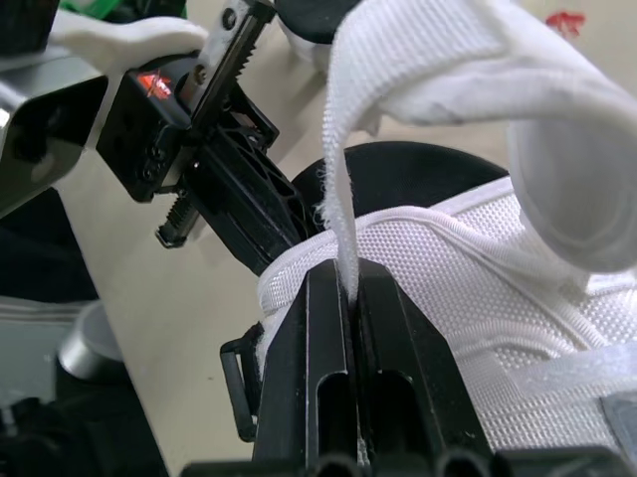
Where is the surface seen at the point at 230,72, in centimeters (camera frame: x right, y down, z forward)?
(-3.0, -5.7, 13.1)

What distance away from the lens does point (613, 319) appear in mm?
87

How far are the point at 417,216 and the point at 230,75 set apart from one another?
0.080 meters

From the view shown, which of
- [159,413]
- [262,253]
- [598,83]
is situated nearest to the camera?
[598,83]

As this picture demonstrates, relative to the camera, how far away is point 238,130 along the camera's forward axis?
14.9 cm

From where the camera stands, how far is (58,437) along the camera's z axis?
28.9 centimetres

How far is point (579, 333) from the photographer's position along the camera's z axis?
0.087 metres

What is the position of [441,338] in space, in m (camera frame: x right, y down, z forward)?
(0.021, 0.017, 0.068)

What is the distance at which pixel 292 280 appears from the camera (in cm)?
10.8

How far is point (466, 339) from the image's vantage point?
9.4 cm

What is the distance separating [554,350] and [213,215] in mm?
117

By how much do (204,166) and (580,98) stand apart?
0.118 metres

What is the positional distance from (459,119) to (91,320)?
0.410 metres

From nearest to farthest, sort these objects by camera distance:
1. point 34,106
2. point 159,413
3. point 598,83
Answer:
point 598,83 → point 34,106 → point 159,413

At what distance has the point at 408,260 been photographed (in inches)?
4.18

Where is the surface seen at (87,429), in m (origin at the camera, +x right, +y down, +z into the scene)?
(-0.184, 0.150, 0.304)

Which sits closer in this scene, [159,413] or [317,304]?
[317,304]

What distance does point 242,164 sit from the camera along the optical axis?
14.1 centimetres

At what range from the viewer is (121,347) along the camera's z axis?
0.234 meters

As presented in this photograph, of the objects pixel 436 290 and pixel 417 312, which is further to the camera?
pixel 436 290

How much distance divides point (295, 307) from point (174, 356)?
0.174m

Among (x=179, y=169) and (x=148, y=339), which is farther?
(x=148, y=339)

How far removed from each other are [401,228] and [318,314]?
0.048m
